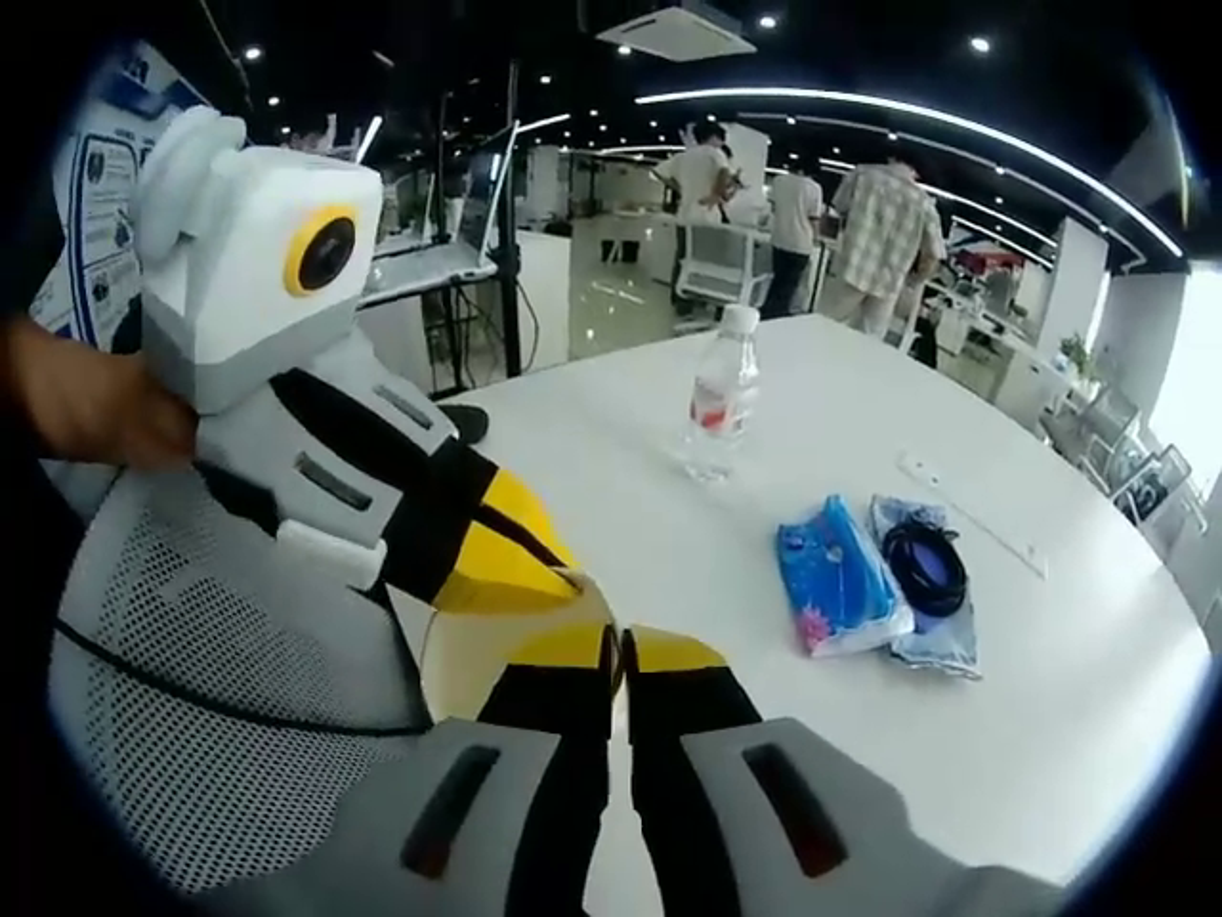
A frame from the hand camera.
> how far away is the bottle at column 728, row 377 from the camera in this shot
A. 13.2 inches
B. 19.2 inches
A
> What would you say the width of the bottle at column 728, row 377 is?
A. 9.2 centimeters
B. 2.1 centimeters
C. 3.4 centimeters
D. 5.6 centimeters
D
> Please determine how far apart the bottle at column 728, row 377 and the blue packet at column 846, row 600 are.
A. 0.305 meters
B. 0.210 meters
B
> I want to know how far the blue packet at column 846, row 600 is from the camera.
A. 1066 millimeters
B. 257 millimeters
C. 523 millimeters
B
